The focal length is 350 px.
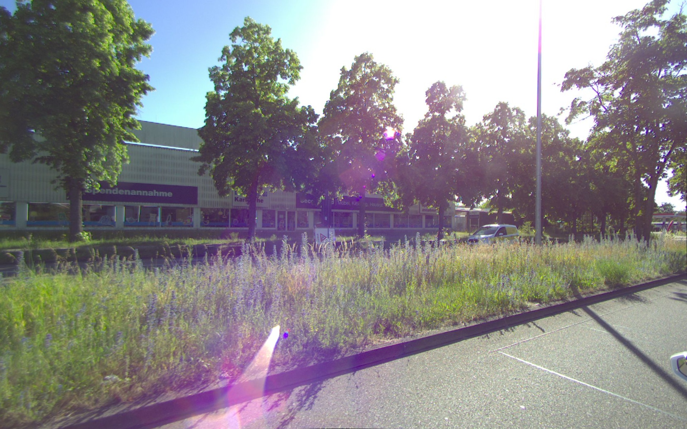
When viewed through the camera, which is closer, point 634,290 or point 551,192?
point 634,290

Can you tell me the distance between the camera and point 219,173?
24.3 meters

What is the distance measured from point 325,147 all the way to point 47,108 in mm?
16430

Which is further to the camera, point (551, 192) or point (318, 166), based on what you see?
point (551, 192)

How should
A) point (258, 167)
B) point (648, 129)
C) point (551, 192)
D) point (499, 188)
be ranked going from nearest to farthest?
point (648, 129), point (258, 167), point (499, 188), point (551, 192)

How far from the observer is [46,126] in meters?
16.4

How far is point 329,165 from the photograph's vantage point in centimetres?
2688

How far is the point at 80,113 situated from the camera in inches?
735

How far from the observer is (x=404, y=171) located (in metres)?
27.2

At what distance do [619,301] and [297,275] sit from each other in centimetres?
596

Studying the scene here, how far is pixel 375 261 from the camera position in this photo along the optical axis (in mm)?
6485

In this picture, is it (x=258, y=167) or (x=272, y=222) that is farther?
(x=272, y=222)

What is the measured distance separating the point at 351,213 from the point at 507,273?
33455 mm

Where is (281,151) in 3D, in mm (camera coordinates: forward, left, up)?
(23494, 4319, 4229)

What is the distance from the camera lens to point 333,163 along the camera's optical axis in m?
26.9

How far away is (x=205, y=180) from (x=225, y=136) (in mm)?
8249

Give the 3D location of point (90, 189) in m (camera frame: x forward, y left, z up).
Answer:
(26.48, 19.24, 1.98)

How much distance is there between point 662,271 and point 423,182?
23.4 m

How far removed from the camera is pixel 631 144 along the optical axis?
16.4 meters

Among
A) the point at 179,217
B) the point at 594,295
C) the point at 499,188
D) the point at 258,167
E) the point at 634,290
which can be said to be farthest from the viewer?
the point at 499,188

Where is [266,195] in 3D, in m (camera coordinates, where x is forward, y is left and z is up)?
(34.34, 7.75, 2.01)

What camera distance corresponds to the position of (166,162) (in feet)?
96.8

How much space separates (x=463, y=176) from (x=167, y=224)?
26851 mm
